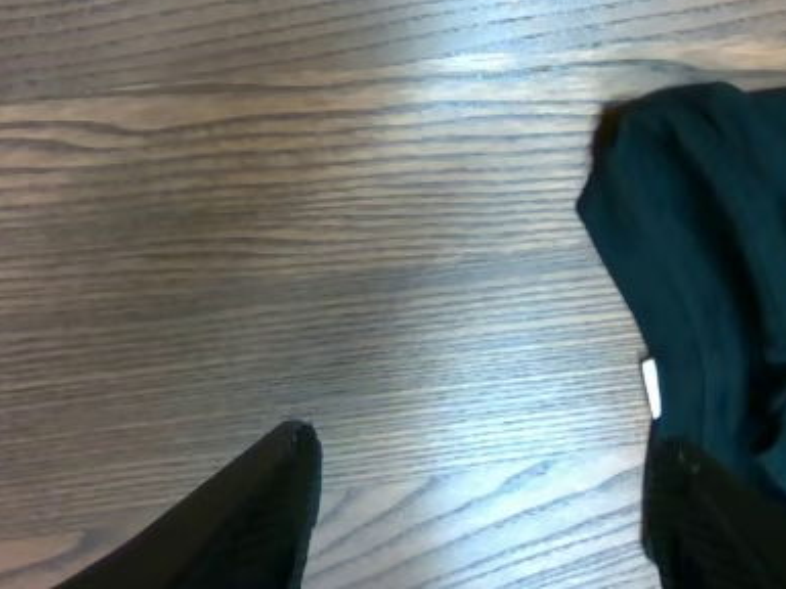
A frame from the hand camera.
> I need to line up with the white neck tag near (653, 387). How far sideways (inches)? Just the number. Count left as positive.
-2.7
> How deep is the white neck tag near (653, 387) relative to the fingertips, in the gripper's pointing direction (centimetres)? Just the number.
14.5
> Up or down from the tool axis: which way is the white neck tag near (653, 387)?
down
